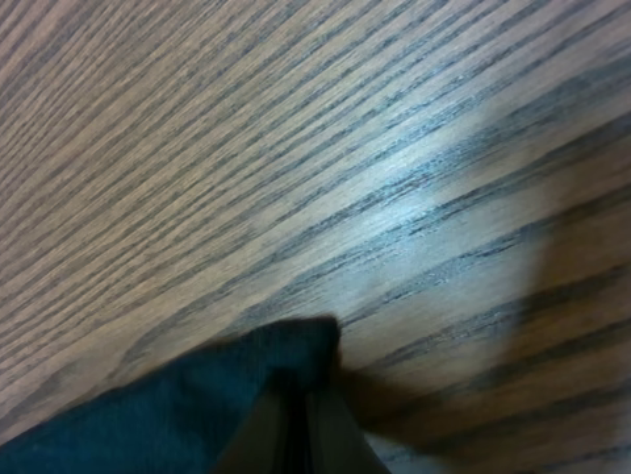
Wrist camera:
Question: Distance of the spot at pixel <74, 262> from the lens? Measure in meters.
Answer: Close to 0.125m.

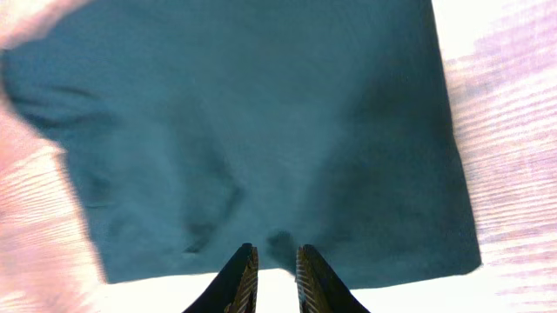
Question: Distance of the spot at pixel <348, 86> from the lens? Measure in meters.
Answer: Close to 0.175m.

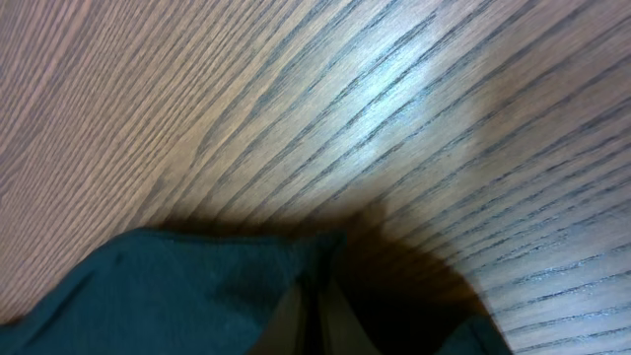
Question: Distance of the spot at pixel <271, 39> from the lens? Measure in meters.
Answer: Close to 0.131m.

